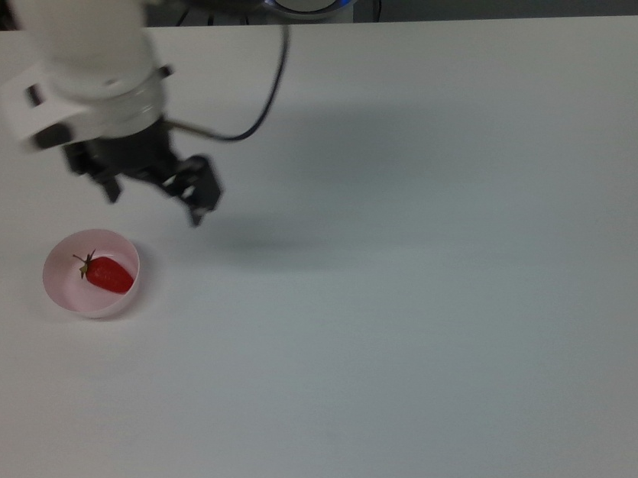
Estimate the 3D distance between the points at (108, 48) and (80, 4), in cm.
4.2
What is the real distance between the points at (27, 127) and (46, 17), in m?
0.112
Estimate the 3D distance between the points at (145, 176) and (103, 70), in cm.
15.5
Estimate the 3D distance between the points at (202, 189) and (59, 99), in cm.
15.8
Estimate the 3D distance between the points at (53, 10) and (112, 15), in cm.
3.8
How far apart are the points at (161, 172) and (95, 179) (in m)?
0.094
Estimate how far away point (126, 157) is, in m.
0.597
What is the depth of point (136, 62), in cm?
52.0
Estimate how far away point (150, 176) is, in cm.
65.0
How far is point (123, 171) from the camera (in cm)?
61.4
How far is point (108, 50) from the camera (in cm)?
48.7
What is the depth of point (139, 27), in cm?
50.0
